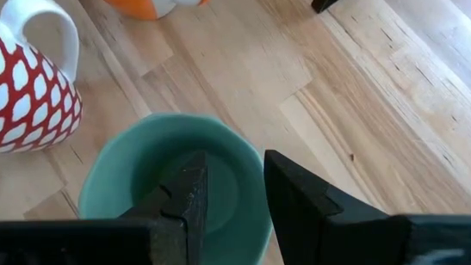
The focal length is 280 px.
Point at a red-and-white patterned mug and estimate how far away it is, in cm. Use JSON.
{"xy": [6, 101], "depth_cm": 14.4}
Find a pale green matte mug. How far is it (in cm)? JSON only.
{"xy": [140, 157], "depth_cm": 16.4}
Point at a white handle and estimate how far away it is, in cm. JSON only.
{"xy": [29, 4], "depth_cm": 15.4}
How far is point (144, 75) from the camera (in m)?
0.242
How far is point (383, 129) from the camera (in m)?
0.221
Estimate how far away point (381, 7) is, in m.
0.242
